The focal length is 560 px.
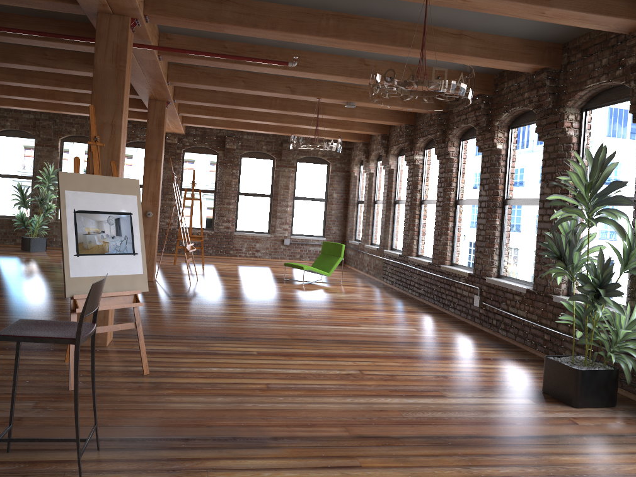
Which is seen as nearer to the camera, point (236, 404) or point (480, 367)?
point (236, 404)

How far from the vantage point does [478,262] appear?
7.66m

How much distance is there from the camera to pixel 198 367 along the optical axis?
4827 millimetres

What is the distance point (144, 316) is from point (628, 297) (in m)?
5.13

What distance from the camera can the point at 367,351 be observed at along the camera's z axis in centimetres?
580

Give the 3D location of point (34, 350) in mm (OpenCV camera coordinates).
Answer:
(-2499, 983, 4973)

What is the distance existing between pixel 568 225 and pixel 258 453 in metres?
3.33

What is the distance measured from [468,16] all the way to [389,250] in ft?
22.3

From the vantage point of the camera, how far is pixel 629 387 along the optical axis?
4876 millimetres

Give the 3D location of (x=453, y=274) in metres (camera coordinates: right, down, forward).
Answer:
(2.03, 0.54, 8.40)

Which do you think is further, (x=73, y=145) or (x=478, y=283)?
(x=73, y=145)

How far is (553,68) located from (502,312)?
295 cm

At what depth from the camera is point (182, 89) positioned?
31.0ft

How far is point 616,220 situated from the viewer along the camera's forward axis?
4221 mm

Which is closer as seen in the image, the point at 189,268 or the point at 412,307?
the point at 412,307

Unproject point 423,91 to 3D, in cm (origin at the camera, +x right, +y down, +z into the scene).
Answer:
(85, -119, 446)

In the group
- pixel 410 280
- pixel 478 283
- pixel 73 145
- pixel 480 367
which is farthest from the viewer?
pixel 73 145

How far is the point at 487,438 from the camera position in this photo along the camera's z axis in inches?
146

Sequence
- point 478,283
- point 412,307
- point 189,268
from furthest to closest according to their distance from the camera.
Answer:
point 189,268, point 412,307, point 478,283

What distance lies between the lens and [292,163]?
14704 millimetres

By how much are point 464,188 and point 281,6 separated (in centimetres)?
446

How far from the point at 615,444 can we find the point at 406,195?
7.13 meters

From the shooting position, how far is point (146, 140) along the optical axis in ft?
30.8
